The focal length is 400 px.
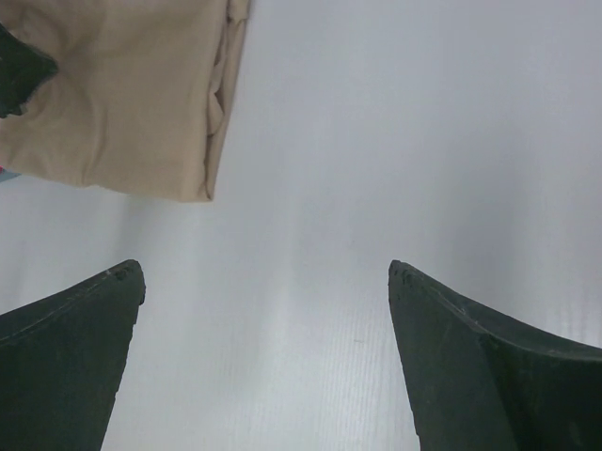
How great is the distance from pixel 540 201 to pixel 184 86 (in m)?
0.33

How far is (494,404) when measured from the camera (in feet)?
0.24

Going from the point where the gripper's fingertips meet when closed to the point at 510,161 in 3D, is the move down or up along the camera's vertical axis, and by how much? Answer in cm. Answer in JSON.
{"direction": "up", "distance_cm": 6.0}

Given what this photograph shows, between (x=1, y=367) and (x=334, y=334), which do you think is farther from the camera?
(x=334, y=334)

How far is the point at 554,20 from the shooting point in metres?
0.28

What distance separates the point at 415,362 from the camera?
118 millimetres

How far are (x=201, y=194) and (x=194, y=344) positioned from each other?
0.14 metres

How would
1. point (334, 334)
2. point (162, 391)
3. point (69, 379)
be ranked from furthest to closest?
point (162, 391)
point (334, 334)
point (69, 379)

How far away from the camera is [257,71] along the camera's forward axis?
397 mm

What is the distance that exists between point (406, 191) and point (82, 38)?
14.13 inches

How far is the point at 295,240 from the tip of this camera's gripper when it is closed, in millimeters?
193

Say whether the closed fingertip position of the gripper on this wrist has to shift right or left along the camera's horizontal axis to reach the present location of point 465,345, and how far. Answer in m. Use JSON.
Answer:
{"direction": "right", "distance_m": 0.049}

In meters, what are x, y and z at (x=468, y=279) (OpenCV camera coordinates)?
(0.111, 0.036, 0.274)

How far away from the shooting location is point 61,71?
40.3cm

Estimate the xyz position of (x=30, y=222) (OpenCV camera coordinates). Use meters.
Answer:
(-0.387, -0.005, 0.551)

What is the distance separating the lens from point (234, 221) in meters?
0.38

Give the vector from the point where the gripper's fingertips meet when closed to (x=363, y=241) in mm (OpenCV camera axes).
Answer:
(62, -5, 164)

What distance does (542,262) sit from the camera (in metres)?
0.26

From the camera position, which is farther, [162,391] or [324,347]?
[162,391]

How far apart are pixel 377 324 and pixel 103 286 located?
22.0 centimetres

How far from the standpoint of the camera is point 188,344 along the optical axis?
14.75 inches

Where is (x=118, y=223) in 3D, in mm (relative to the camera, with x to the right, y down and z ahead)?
(-212, -3, 456)

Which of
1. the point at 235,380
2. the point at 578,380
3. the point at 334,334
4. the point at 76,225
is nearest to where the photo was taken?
the point at 578,380

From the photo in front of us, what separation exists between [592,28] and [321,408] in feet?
1.04

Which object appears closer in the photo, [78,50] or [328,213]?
[328,213]

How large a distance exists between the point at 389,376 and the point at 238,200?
199 mm

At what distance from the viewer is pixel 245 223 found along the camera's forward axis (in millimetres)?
370
